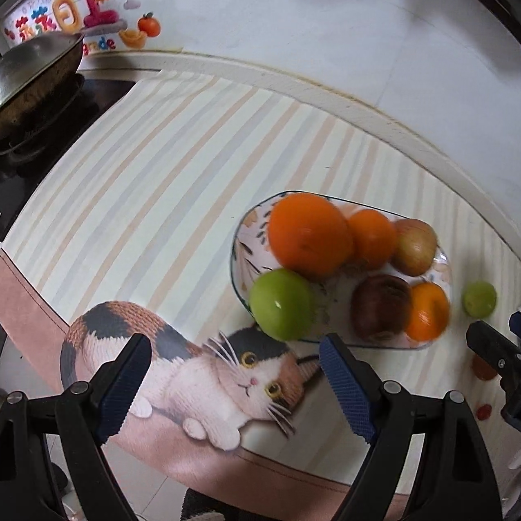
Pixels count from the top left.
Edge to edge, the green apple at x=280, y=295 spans 0.052 meters.
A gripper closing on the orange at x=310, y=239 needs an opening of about 0.076 meters.
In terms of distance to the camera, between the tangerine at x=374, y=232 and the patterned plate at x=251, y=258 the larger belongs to the patterned plate.
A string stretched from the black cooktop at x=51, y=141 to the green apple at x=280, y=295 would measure 0.481 meters.
